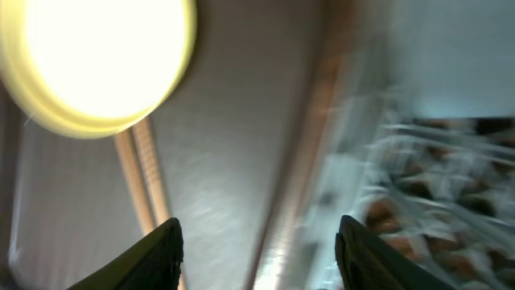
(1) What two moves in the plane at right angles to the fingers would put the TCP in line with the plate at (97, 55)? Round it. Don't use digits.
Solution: Six inches to the left and two inches up.
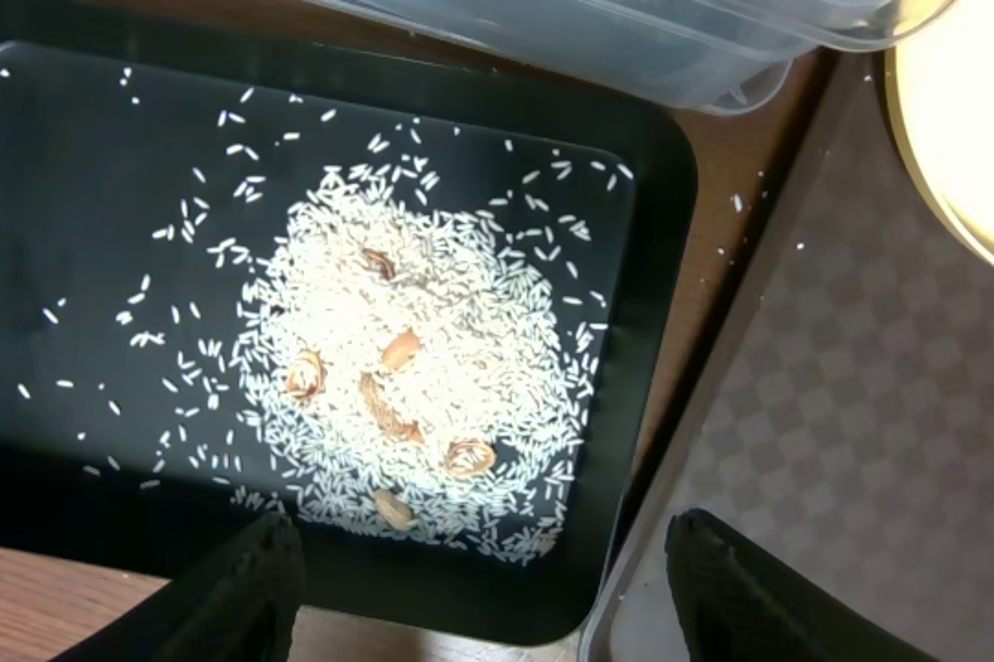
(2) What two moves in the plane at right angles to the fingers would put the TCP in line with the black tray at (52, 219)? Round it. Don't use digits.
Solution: Six inches to the left and zero inches up.
